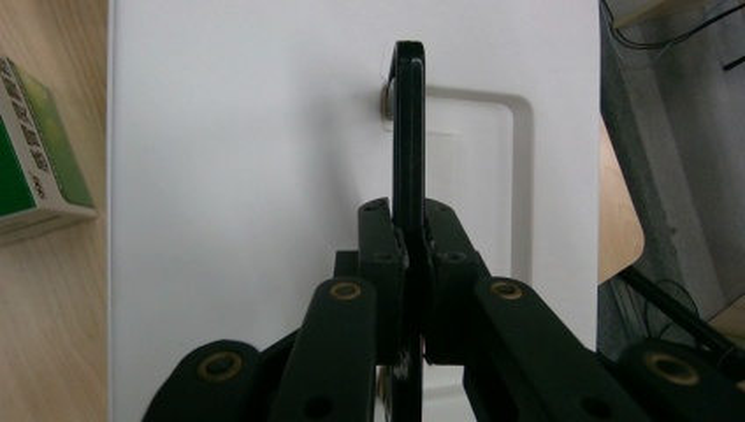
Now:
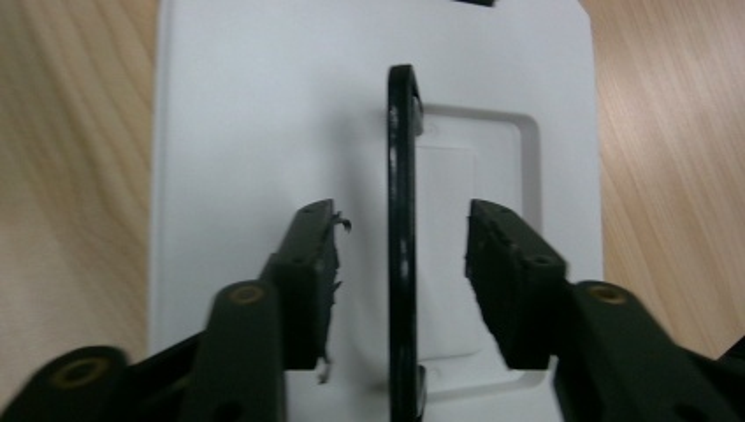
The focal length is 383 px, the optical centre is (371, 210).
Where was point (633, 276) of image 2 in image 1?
hidden
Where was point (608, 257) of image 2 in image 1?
hidden
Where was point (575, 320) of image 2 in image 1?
on the gripper
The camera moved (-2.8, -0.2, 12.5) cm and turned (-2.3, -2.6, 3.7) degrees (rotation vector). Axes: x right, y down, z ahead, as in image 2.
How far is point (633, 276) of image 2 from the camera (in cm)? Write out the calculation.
In image 1: hidden, so can't triangulate
Depth by eye ≈ 20.1 cm
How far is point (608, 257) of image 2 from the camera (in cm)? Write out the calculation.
In image 1: hidden, so can't triangulate
Depth by eye ≈ 19.7 cm
